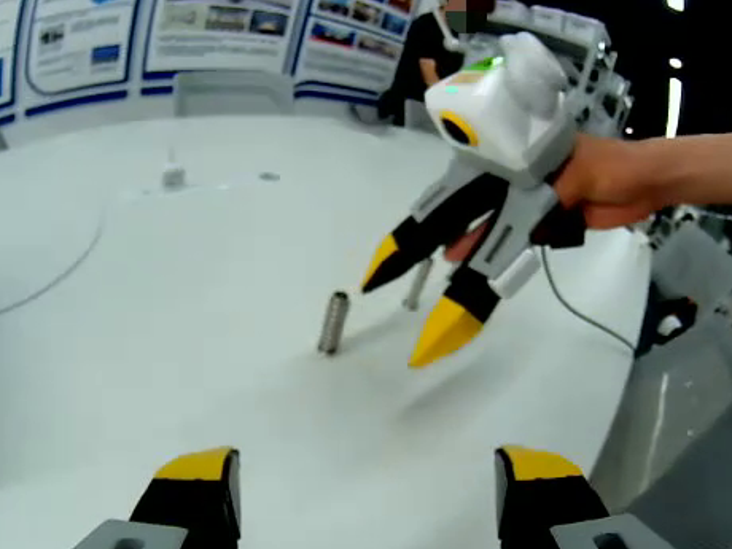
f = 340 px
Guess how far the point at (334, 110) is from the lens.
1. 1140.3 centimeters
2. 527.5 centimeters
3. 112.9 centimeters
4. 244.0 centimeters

4. 244.0 centimeters

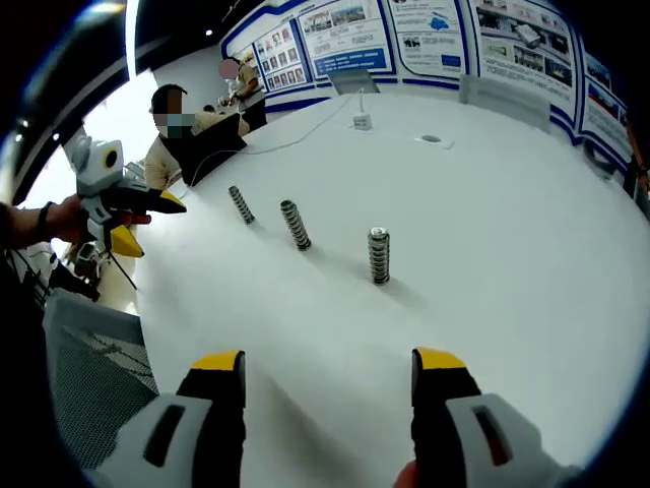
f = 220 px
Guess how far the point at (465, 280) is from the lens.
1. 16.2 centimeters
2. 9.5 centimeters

1. 16.2 centimeters

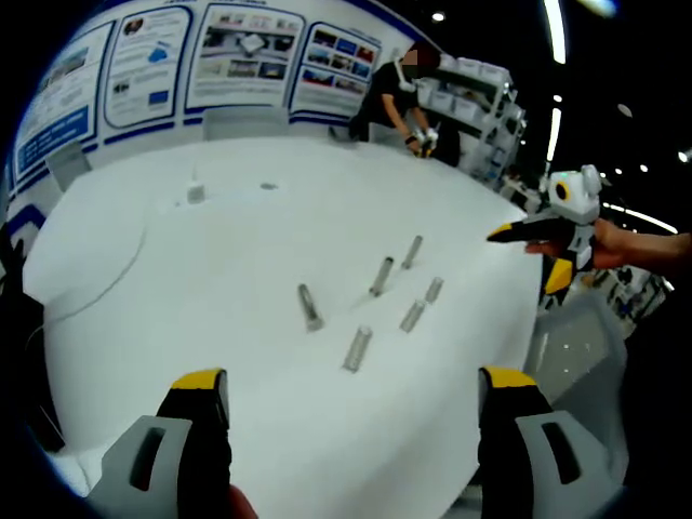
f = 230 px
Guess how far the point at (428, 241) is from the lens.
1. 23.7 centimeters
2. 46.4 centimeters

2. 46.4 centimeters

